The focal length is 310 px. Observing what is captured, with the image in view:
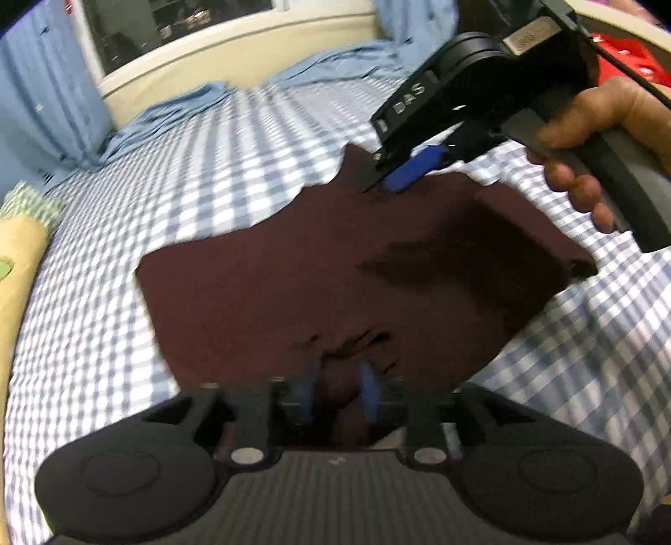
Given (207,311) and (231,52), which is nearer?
(207,311)

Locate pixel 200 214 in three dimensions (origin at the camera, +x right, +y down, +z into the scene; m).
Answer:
(-0.230, -0.124, 0.467)

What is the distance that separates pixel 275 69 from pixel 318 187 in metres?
0.934

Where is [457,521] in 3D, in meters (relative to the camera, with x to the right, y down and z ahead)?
(0.020, 0.039, 0.039)

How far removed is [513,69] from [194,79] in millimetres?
1222

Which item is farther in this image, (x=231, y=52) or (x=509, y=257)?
(x=231, y=52)

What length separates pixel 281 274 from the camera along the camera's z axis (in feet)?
1.067

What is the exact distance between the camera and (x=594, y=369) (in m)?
0.217

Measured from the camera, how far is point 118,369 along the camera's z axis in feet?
0.993

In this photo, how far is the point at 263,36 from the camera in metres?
0.862

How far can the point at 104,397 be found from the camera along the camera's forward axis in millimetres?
280

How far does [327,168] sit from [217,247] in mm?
235

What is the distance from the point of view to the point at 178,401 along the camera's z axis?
81mm

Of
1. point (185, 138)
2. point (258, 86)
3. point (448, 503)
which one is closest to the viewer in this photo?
point (448, 503)

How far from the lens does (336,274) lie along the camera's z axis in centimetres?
31.6

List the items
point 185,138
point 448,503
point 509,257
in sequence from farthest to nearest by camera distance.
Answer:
point 185,138, point 509,257, point 448,503

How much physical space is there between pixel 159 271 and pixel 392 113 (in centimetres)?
33.9

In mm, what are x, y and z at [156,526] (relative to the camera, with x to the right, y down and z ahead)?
(-31, 40, 34)

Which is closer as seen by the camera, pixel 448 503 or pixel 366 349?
pixel 448 503

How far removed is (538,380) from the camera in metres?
0.225

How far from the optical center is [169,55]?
77.7 cm

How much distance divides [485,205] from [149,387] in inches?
17.13

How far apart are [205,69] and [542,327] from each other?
4.177 ft
